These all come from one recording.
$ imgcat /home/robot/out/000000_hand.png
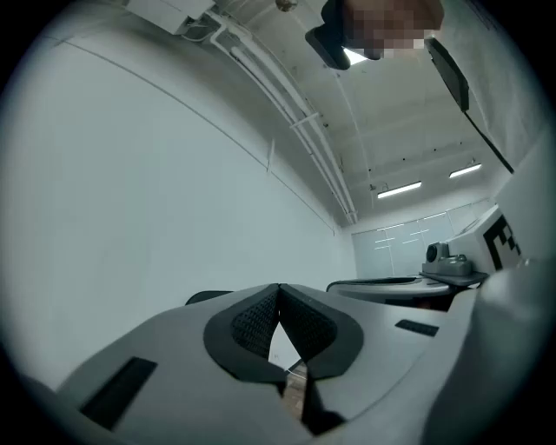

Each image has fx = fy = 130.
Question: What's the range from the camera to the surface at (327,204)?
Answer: Close to 2.86 m.

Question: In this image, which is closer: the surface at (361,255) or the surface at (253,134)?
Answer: The surface at (253,134), I think.

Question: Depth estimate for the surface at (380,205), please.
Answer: Its depth is about 3.33 m.

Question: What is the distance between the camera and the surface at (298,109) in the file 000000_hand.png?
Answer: That's 1.25 m.

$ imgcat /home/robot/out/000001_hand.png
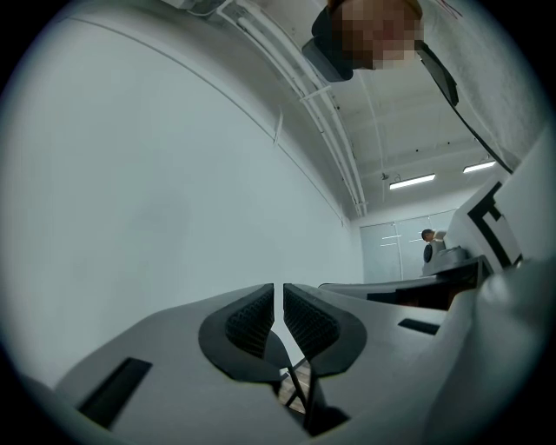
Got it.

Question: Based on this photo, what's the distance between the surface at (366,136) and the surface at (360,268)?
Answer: About 3.11 m.

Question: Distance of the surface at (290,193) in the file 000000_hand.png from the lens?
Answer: Close to 1.55 m.

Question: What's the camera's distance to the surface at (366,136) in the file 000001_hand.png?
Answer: Its depth is about 2.10 m.

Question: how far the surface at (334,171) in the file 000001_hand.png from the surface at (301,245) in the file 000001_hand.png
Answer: Looks like 2.48 m.

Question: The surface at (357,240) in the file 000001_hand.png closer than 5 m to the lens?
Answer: yes

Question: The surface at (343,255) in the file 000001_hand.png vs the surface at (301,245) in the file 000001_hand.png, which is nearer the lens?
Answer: The surface at (301,245) in the file 000001_hand.png is the nearer one.

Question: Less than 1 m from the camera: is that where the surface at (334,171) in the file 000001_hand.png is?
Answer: no

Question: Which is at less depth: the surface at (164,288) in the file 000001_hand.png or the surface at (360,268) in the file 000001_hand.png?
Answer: The closer one is the surface at (164,288) in the file 000001_hand.png.

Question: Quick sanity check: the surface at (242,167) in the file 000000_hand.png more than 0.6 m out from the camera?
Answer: yes

